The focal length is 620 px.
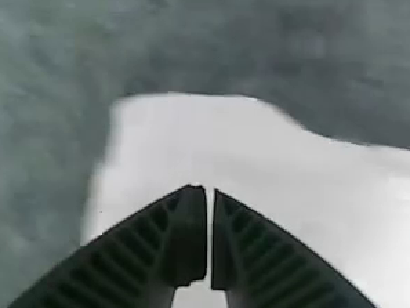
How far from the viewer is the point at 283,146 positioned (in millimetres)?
187

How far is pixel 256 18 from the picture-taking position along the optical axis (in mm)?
194

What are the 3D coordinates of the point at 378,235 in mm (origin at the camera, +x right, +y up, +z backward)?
(52, -24, -186)

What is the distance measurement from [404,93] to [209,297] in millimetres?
88

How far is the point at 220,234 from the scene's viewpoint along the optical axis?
125mm

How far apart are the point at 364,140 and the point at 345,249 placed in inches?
1.34

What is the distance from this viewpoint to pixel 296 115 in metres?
0.191

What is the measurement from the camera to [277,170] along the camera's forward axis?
186mm

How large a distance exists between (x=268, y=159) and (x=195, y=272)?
0.063 metres

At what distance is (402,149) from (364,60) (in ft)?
0.102

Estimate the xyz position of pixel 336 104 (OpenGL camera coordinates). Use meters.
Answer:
(0.041, 0.016, -0.193)

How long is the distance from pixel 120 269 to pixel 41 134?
82mm

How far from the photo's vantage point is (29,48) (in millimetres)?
184

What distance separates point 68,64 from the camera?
18.4cm

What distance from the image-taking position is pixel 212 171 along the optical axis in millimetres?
183

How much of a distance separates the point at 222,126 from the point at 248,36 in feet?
0.100

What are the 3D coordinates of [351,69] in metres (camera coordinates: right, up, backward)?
(0.047, 0.027, -0.195)

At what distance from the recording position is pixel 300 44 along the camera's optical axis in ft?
0.637
